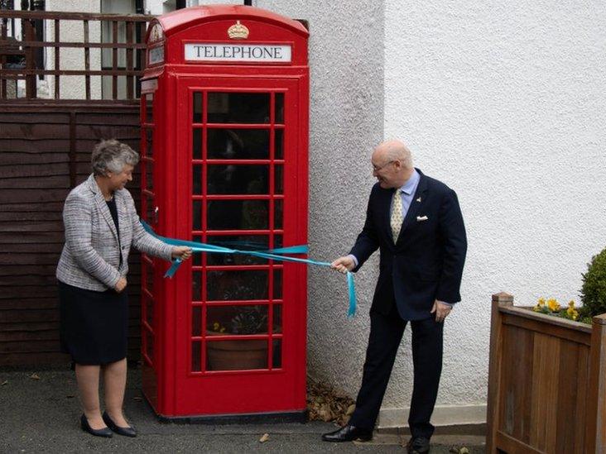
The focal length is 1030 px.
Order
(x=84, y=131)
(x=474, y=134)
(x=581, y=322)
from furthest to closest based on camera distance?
(x=84, y=131), (x=474, y=134), (x=581, y=322)

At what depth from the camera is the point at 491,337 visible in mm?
6273

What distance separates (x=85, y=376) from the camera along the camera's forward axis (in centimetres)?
657

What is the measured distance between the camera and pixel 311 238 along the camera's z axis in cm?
808

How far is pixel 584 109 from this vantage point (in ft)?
23.9

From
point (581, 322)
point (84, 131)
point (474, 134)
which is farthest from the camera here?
point (84, 131)

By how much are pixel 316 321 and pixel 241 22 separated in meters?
2.58

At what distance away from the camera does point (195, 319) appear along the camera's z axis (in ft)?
22.5

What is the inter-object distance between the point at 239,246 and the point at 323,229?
122cm

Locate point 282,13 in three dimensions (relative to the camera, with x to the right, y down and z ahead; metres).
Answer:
(-0.18, -1.85, 8.94)

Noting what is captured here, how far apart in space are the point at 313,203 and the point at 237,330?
1.52 m

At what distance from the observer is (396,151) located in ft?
20.4

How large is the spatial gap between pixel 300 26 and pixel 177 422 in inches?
109

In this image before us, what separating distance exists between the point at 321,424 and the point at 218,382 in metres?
0.80

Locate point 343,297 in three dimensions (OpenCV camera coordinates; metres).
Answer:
(0.30, 0.51, 7.56)

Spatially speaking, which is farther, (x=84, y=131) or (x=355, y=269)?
(x=84, y=131)

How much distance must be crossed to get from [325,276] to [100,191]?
7.07 ft

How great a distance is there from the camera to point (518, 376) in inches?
238

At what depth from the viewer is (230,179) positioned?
22.0 ft

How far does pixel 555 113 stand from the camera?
7.21 metres

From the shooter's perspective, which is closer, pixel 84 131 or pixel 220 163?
pixel 220 163

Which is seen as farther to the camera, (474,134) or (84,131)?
(84,131)

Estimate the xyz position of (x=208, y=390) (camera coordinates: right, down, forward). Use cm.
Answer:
(-64, 111, 695)
